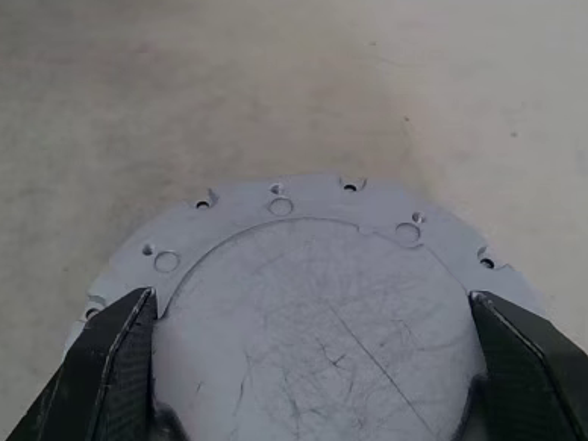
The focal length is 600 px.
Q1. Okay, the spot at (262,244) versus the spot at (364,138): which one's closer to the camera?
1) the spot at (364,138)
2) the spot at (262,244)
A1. 2)

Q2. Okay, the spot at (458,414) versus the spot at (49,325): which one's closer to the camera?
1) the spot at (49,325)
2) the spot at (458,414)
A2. 2)

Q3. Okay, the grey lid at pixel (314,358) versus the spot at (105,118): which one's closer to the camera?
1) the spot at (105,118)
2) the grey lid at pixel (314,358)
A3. 2)

